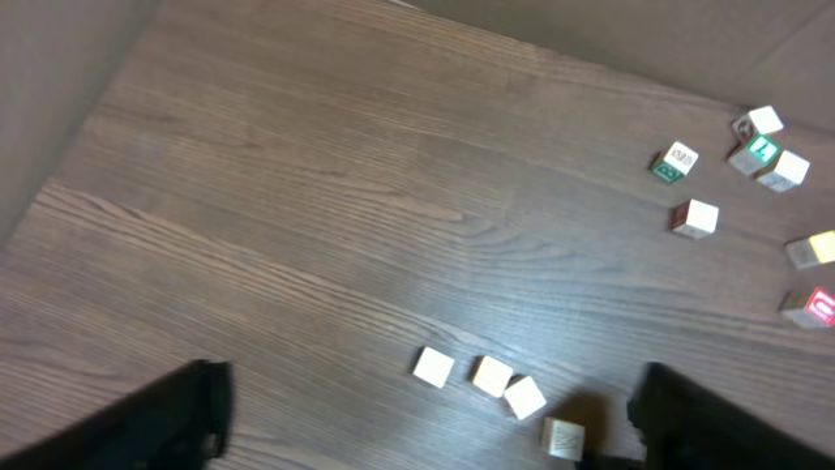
* **remaining TCP advance to the plain pale cube at pixel (x=433, y=367):** 24.0 cm
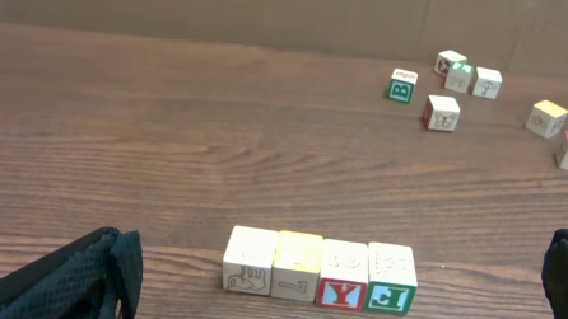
* **remaining TCP advance to the cream cube at pixel (x=252, y=243):** 12.9 cm
